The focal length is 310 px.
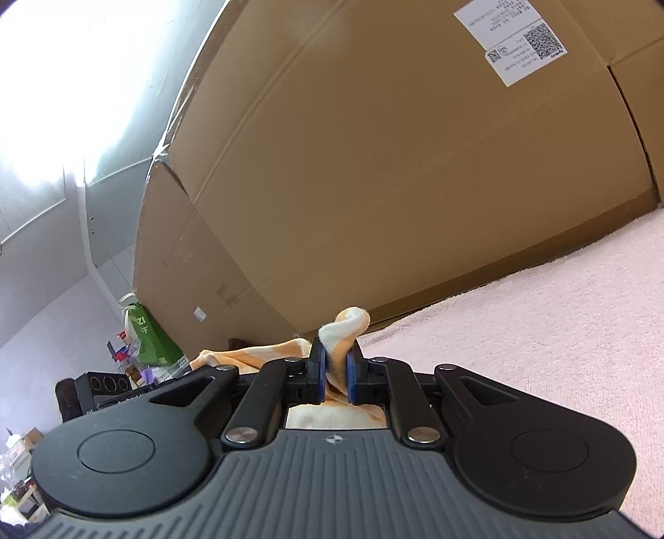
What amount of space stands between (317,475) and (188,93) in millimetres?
558

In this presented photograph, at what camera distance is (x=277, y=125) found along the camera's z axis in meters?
0.37

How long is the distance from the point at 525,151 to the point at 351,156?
197 millimetres

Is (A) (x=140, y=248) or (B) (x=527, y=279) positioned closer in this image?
(B) (x=527, y=279)

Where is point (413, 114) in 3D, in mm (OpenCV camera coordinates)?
(81, -164, 286)

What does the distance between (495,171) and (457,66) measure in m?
0.12

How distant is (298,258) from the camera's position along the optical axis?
0.50 metres

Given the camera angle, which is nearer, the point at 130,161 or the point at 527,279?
the point at 527,279

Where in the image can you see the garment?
[248, 353]

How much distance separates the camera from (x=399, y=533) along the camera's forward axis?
0.03 meters

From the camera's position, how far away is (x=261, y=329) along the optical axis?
71.7 cm

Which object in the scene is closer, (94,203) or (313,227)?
(313,227)

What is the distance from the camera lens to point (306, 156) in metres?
0.38

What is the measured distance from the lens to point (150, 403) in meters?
0.06

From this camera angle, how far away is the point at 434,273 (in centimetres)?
39.8

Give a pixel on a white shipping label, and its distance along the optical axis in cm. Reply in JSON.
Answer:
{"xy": [510, 42], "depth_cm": 19.3}

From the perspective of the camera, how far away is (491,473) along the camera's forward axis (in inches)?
1.70

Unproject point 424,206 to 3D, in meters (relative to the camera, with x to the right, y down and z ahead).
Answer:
(0.102, -0.076, 0.346)

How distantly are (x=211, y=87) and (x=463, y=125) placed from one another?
363 mm
